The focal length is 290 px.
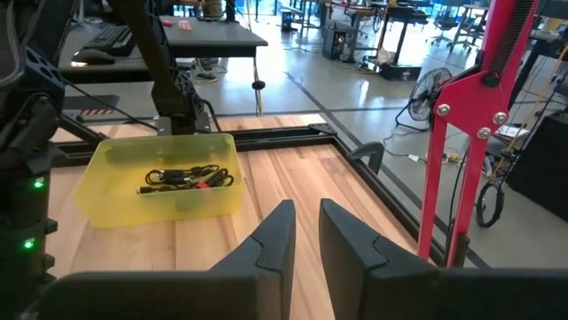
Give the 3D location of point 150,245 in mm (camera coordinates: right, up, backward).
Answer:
(-199, -127, -434)

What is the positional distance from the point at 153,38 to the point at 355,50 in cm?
488.5

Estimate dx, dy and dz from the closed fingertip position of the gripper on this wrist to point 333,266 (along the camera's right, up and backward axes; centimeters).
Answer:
(0.5, -1.3, 2.1)

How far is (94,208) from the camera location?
1.395 feet

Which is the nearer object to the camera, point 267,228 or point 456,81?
point 267,228

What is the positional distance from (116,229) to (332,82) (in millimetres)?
3811

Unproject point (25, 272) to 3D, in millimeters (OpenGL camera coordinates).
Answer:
(-249, -107, -277)

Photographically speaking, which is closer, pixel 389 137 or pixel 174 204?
pixel 174 204

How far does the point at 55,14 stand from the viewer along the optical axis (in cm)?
26.4

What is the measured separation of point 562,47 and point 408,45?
3.026 meters

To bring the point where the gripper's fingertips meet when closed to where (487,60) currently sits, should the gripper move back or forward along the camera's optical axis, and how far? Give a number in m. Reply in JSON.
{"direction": "forward", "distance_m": 0.085}

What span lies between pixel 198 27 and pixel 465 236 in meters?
1.266

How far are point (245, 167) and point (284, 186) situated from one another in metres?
0.102

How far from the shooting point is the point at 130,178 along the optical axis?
0.560 metres

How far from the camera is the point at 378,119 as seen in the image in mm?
3035

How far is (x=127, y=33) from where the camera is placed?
1.224 meters

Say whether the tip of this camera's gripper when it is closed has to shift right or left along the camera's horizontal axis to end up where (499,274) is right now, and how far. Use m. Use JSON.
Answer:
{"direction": "right", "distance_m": 0.017}

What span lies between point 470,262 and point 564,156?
101.4 centimetres

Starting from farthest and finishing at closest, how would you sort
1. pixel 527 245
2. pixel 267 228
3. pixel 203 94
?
pixel 203 94 → pixel 527 245 → pixel 267 228

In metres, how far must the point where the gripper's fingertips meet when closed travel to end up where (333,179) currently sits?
0.521

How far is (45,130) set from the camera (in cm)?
24.6

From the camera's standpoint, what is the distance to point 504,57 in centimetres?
18.8

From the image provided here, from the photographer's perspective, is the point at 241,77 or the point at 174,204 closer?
the point at 174,204

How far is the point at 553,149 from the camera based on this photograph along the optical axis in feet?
6.118

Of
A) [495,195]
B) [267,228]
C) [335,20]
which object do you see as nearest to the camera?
[267,228]

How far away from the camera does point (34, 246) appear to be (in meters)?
0.279

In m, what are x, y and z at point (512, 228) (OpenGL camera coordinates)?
(1.451, -0.416, -1.794)
